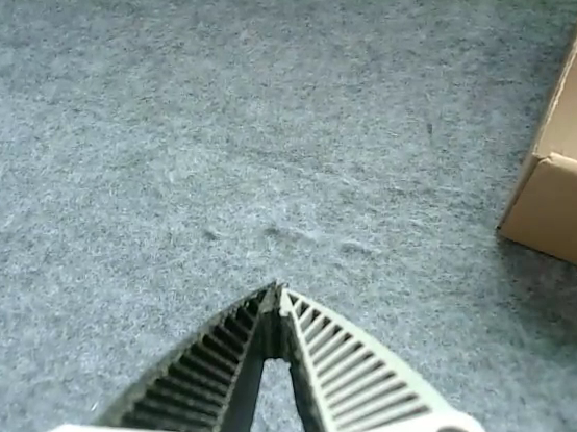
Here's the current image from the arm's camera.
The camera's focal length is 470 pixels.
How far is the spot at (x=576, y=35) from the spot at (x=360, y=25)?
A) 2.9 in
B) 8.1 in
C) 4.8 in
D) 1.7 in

C

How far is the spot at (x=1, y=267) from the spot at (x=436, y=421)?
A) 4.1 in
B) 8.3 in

B

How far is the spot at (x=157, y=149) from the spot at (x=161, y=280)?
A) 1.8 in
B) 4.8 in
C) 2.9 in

C

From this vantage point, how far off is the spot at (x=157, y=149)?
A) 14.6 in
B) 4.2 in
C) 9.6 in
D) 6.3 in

C

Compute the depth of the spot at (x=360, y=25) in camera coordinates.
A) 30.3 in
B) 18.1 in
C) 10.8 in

C

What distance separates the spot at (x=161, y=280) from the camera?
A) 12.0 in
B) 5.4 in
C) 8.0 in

C

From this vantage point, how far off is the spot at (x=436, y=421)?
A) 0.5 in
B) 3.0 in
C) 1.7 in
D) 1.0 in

B

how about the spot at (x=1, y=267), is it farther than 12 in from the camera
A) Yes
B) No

B

